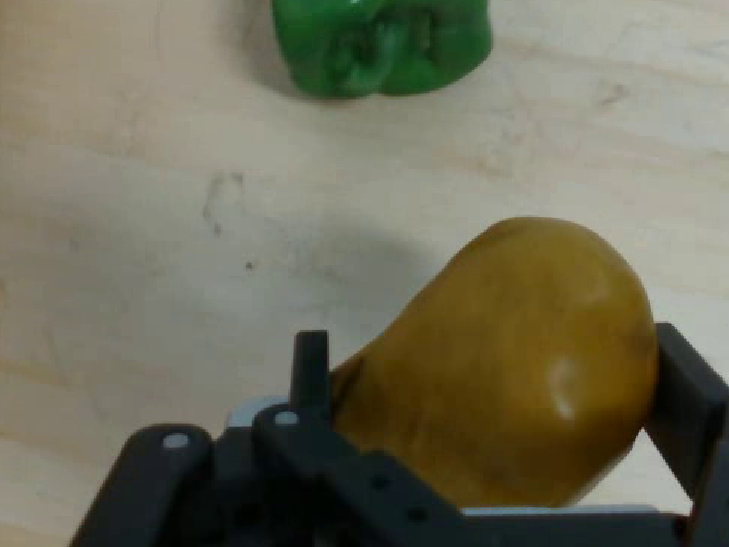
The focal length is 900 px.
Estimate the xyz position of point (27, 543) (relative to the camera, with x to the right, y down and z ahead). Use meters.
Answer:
(-0.104, 0.083, 0.278)

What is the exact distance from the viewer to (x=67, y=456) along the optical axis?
283 millimetres

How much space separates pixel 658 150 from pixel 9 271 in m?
0.215

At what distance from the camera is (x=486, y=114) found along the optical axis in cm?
30.0

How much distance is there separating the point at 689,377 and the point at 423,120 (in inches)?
6.10

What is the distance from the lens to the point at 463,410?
17.1 cm

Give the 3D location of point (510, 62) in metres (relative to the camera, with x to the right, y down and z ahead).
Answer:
(0.049, -0.071, 0.304)

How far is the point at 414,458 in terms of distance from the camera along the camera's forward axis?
176 millimetres

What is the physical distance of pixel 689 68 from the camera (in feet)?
0.987

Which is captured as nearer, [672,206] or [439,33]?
[439,33]

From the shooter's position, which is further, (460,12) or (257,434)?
(460,12)

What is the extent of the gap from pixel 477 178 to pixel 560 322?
0.436 feet

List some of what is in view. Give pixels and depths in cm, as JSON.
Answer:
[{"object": "brown pear-shaped fruit", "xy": [517, 356], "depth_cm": 16.8}]

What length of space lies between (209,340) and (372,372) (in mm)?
113

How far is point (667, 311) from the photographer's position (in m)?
0.286

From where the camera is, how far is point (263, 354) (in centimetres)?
28.8

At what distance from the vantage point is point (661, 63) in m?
0.302

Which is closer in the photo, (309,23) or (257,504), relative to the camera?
(257,504)
